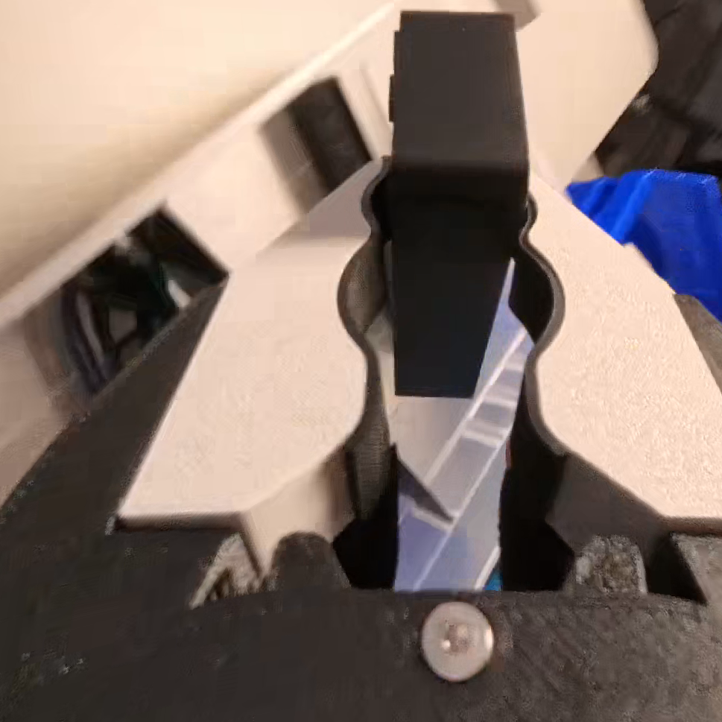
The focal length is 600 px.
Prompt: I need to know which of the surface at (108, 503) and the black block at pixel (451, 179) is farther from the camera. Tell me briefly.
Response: The black block at pixel (451, 179) is further away.

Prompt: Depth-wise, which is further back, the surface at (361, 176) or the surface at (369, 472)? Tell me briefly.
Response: The surface at (361, 176) is further away.

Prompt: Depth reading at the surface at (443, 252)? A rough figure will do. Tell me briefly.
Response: The camera is 12 cm from the surface at (443, 252).

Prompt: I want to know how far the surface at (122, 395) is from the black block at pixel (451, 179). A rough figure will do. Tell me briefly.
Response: My estimate is 6 cm.

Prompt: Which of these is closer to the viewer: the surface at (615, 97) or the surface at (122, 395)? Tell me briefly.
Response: The surface at (122, 395) is nearer.

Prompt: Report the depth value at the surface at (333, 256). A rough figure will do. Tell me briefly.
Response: The camera is 10 cm from the surface at (333, 256).

